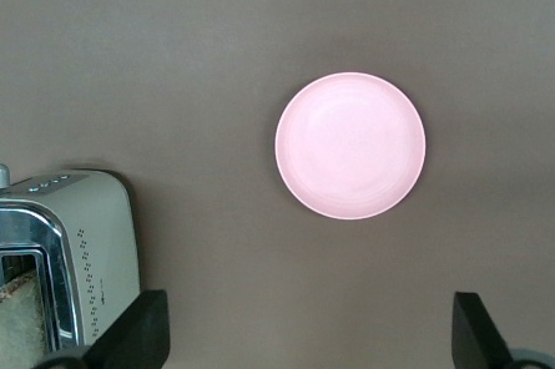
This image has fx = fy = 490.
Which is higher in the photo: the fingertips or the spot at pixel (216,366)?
The fingertips
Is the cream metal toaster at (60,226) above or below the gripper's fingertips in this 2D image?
Above
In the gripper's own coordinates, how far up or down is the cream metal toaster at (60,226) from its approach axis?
2.3 inches down
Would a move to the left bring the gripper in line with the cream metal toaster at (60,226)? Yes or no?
Yes
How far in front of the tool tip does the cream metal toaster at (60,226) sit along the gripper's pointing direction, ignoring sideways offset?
Around 13.2 inches
